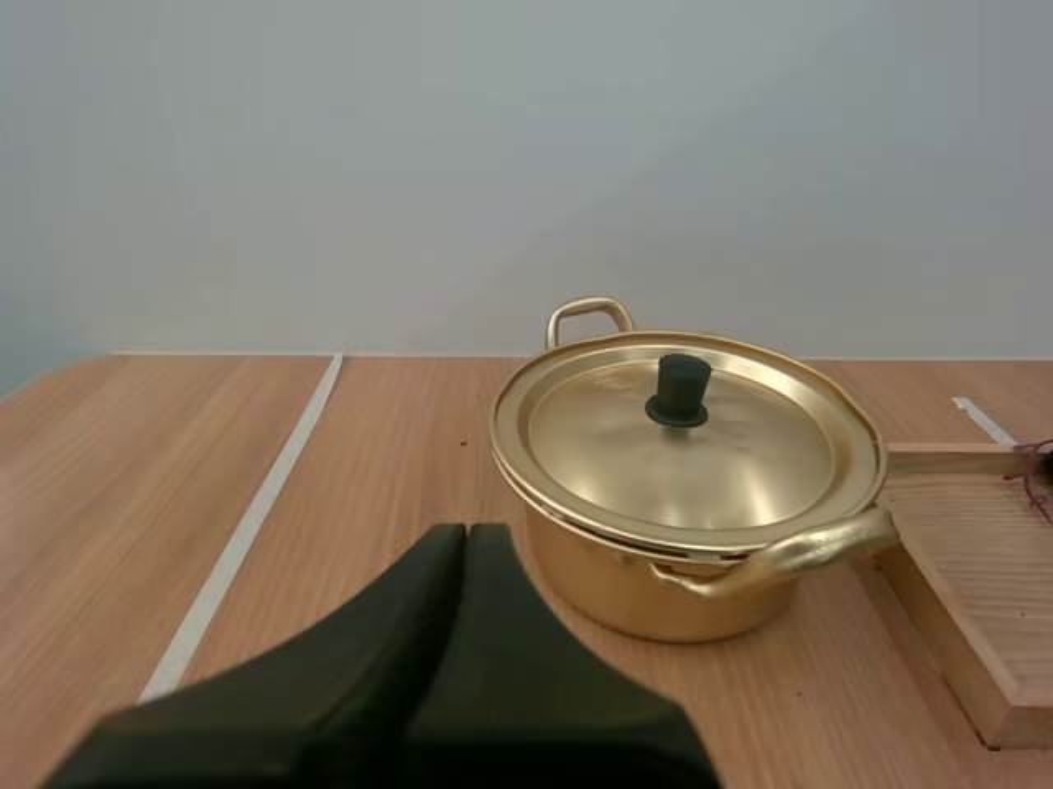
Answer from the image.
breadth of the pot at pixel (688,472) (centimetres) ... 16
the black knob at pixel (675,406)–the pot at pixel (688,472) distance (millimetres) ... 33
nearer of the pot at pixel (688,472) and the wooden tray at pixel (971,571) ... pot
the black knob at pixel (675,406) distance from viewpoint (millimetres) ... 273
